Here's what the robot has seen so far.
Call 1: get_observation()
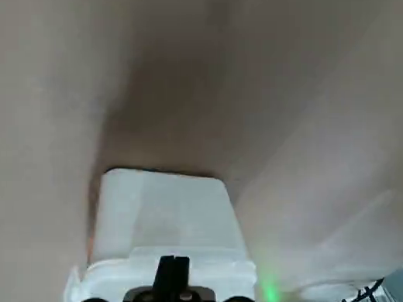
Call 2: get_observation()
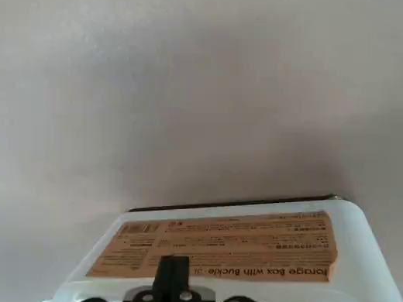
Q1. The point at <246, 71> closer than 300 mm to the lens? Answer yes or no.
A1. Yes

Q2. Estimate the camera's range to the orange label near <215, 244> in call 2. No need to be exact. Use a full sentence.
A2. The camera is separated from the orange label near <215, 244> in call 2 by 191 mm.

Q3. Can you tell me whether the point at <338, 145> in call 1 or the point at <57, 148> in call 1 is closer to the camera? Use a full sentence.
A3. Of the point at <57, 148> in call 1 and the point at <338, 145> in call 1, the one nearer the lens is the point at <57, 148> in call 1.

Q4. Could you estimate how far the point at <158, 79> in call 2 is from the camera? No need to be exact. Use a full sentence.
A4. The camera is separated from the point at <158, 79> in call 2 by 205 mm.

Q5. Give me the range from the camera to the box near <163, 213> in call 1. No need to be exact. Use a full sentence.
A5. The camera is separated from the box near <163, 213> in call 1 by 267 mm.

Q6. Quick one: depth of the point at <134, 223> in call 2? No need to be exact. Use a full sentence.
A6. The point at <134, 223> in call 2 appears at a camera distance of 238 mm.

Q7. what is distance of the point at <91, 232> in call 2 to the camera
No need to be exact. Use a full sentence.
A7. Relative to the camera, the point at <91, 232> in call 2 sits at a depth of 294 mm.

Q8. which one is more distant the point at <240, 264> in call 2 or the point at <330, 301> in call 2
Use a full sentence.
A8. Of the pair the point at <240, 264> in call 2 and the point at <330, 301> in call 2, the one farther out is the point at <240, 264> in call 2.

